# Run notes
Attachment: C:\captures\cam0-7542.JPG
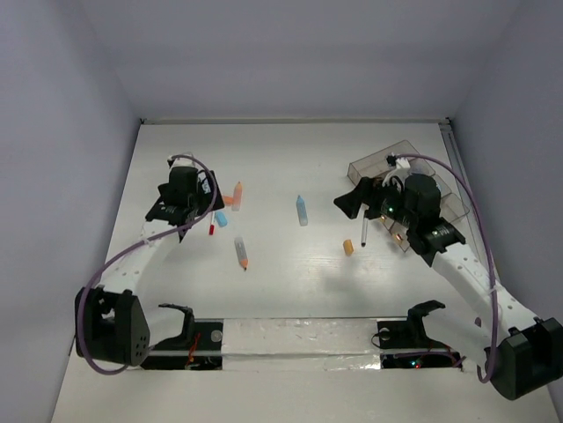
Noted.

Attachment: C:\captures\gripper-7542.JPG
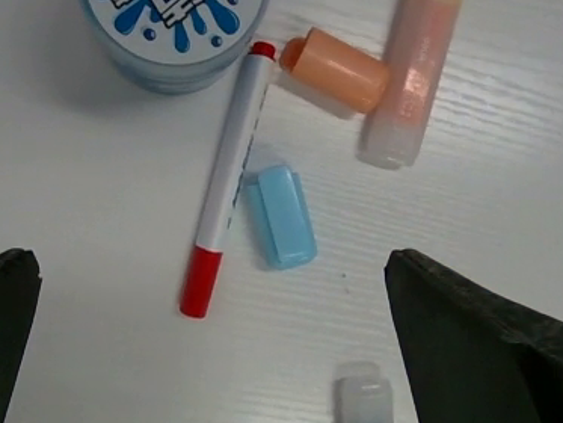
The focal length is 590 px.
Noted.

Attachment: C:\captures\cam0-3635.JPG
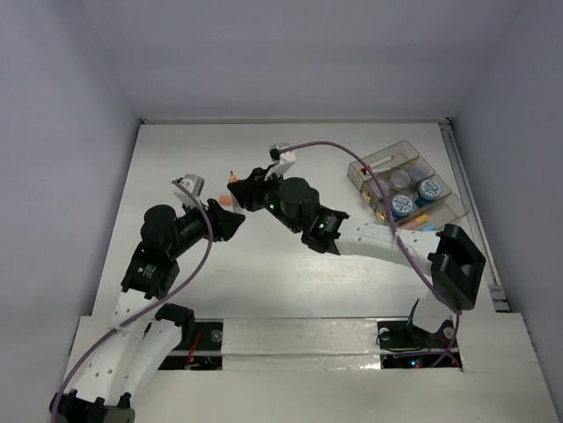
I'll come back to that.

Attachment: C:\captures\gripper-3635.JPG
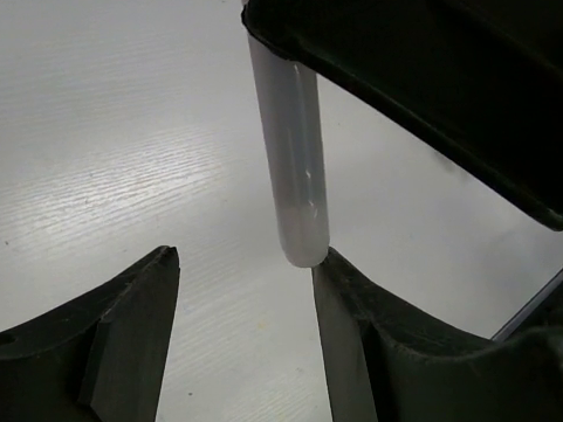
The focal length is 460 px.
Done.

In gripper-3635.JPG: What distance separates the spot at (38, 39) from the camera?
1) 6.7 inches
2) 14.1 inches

2) 14.1 inches

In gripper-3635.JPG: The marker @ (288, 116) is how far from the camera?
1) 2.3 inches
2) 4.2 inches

2) 4.2 inches

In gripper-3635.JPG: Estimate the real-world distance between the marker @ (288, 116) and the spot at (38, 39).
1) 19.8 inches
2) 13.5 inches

2) 13.5 inches

